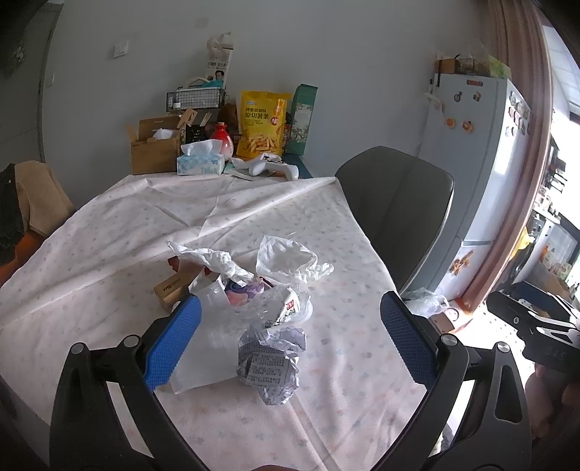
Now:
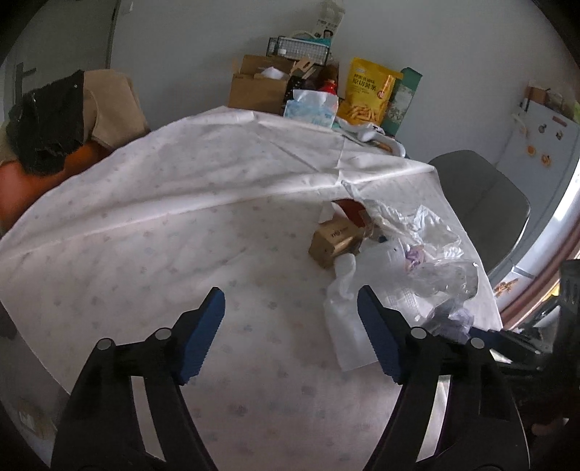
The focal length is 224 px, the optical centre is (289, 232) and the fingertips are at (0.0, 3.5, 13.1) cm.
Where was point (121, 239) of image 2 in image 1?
[49, 314]
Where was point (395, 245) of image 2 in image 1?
[215, 287]
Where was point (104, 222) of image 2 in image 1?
[38, 303]
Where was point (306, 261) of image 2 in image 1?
[157, 310]
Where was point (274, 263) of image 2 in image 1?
[134, 316]
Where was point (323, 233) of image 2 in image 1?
[157, 290]
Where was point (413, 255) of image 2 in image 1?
[250, 289]
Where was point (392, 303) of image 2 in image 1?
[216, 338]
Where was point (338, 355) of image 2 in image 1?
[171, 382]
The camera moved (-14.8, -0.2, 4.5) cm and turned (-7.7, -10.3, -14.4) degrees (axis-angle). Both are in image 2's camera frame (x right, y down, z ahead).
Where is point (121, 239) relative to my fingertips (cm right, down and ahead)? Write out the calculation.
In image 1: (49, 314)
Lens distortion: too large to triangulate
Depth by eye ≈ 17.2 cm
Right of the camera ≈ -16.3 cm
Down from the camera ≈ 0.7 cm
Offset = (right, down, depth) − fingertips = (-16.3, 0.7, 17.2) − (0.0, 3.5, 13.1) = (-16.3, -2.8, 4.1) cm
Is that point where the fingertips would close? no
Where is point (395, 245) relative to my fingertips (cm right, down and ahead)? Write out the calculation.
In image 1: (215, 287)
Lens distortion: too large to triangulate
Depth by eye ≈ 19.7 cm
Right of the camera ≈ 10.1 cm
Down from the camera ≈ 1.3 cm
Offset = (right, down, depth) − fingertips = (10.1, 1.3, 19.7) − (0.0, 3.5, 13.1) = (10.1, -2.2, 6.6) cm
Is that point where the fingertips would close? no
